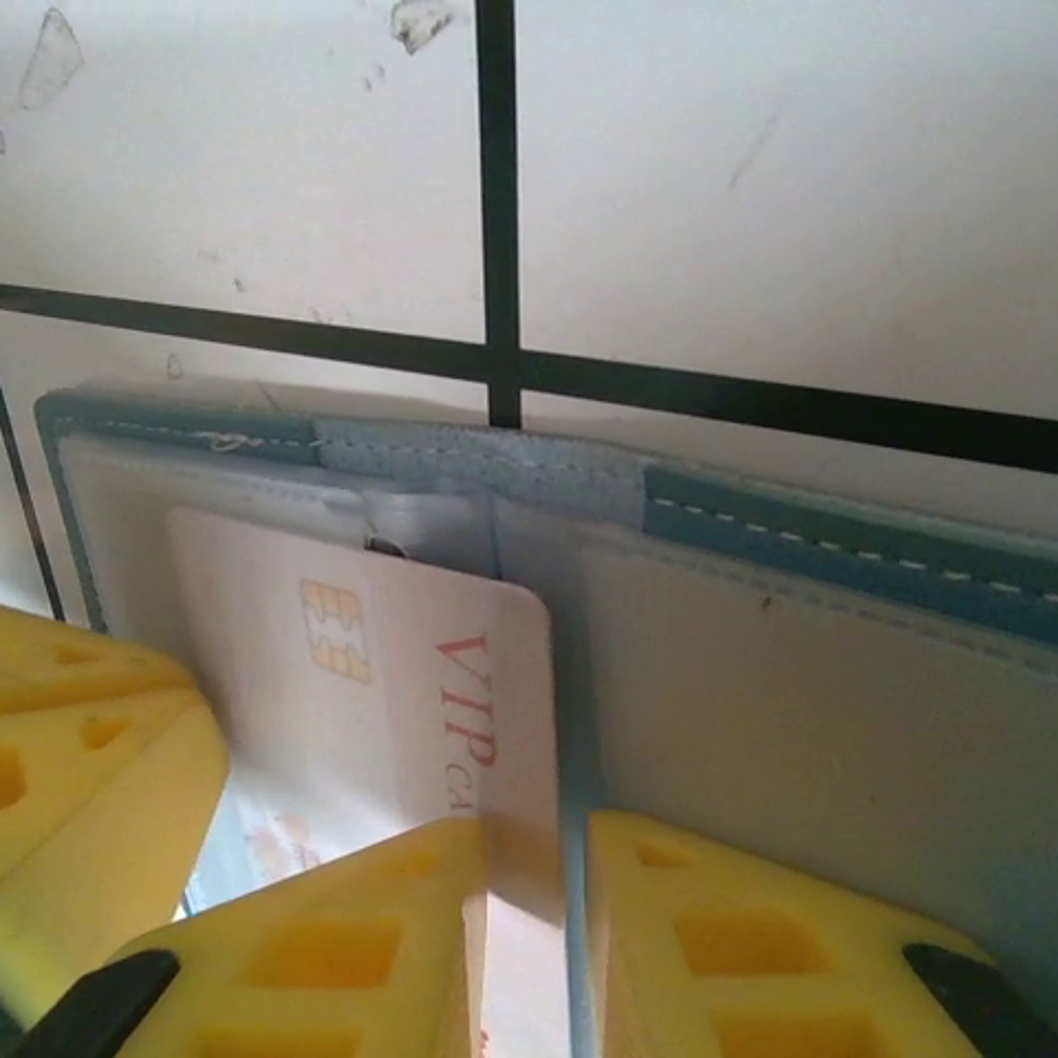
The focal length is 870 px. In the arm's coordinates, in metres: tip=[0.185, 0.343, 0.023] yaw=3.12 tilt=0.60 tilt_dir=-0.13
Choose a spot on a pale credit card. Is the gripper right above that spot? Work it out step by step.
Pale credit card: at (380, 688)
Going straight down, the gripper lands at: (536, 857)
Error right in the picture ≈ -0.020 m
Error up in the picture ≈ 0.015 m
Picture right, in the arm's axes = (cos(yaw), sin(yaw)) = (cos(3.12), sin(3.12)) = (-1.000, 0.022)
Picture up, in the arm's axes = (-sin(yaw), cos(yaw)) = (-0.022, -1.000)
Move = error right × picture right + error up × picture up = -0.020 × (-1.000, 0.022) + 0.015 × (-0.022, -1.000) = (0.020, -0.015) m
Goal = tip + move = (0.185, 0.343) + (0.020, -0.015) = (0.205, 0.328) m
Distance to move = √(0.020² + (-0.015)²) = 0.025 m
Lined up (within 0.02 m)? 0.025 ≥ 0.02, so no
